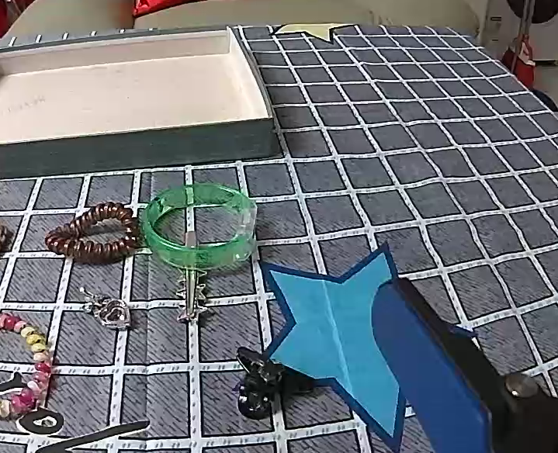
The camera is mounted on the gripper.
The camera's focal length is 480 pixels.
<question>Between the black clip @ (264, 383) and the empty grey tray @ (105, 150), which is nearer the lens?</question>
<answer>the black clip</answer>
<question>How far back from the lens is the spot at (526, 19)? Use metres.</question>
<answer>approx. 1.444 m</answer>
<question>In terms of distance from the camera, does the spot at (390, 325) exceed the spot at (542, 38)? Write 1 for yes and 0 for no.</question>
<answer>0</answer>
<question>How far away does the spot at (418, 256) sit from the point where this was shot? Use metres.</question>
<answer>approx. 0.307 m</answer>
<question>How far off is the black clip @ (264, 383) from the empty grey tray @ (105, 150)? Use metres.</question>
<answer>approx. 0.213 m</answer>
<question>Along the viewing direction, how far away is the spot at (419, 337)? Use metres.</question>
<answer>approx. 0.094 m</answer>
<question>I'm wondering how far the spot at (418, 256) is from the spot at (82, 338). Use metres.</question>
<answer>approx. 0.212 m</answer>
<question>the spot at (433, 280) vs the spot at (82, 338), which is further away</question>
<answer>the spot at (433, 280)</answer>
